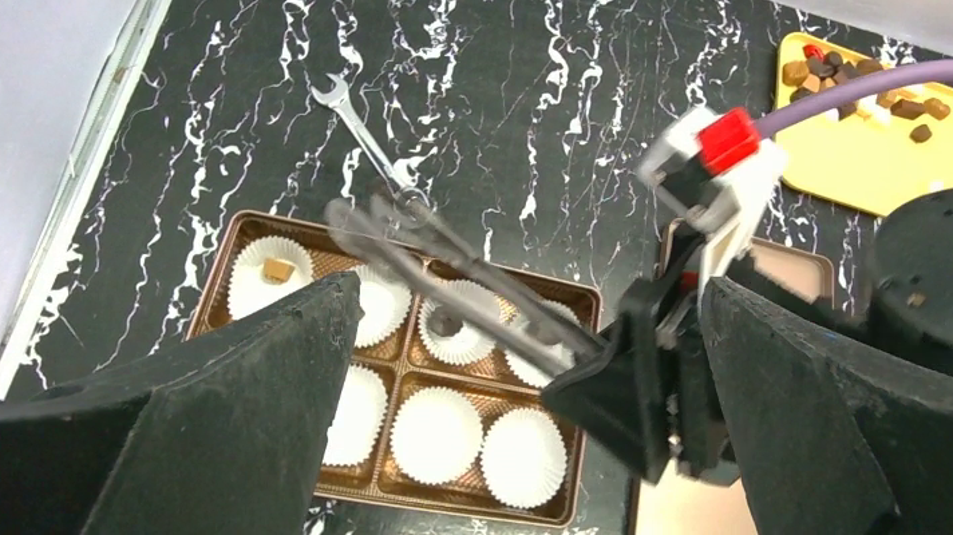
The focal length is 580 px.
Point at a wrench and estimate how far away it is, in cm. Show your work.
Position in the image: (332, 99)
Endpoints: (331, 91), (419, 201)
Apparent span = √((419 − 331)² + (201 − 91)²) = 141 px
Actual span ≈ 14.0 cm
Depth = focal length × actual span / apparent span = 580 × 14.0 / 141 = 57.6 cm
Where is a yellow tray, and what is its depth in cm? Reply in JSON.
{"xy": [861, 166], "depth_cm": 70.8}
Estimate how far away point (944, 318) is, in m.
0.147
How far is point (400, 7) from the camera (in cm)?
62.1
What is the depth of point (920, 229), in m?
0.167
